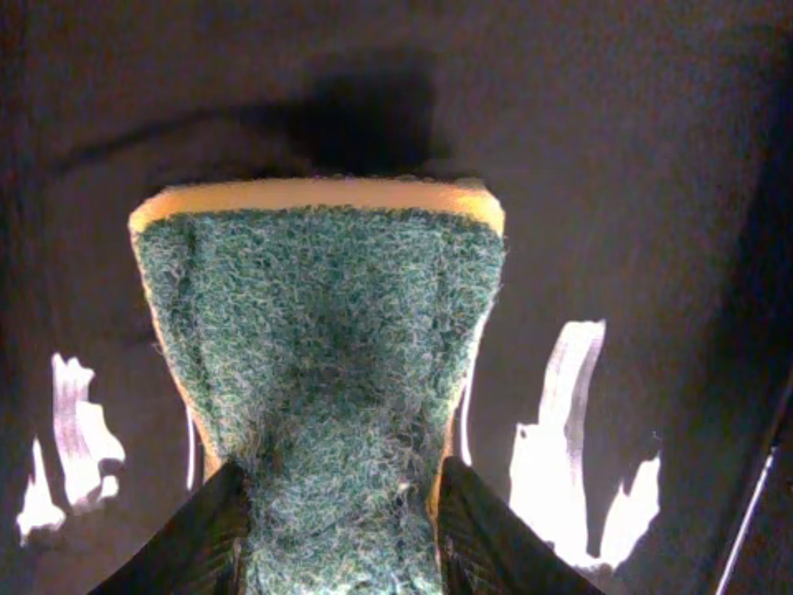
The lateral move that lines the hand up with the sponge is 0.003 m to the left.
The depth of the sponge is 0.079 m.
